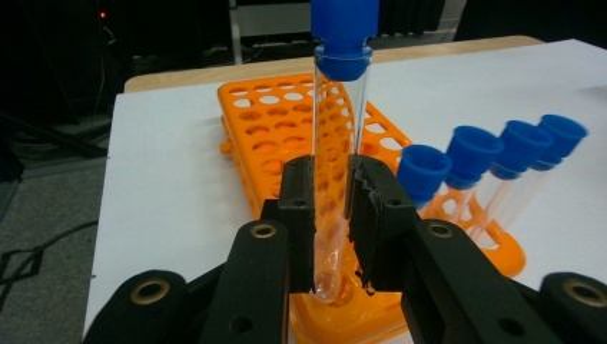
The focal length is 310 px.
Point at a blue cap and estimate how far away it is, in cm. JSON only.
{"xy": [474, 148], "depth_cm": 10.3}
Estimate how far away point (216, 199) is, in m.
0.247
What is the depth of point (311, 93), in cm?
29.0
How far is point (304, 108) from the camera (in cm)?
27.0
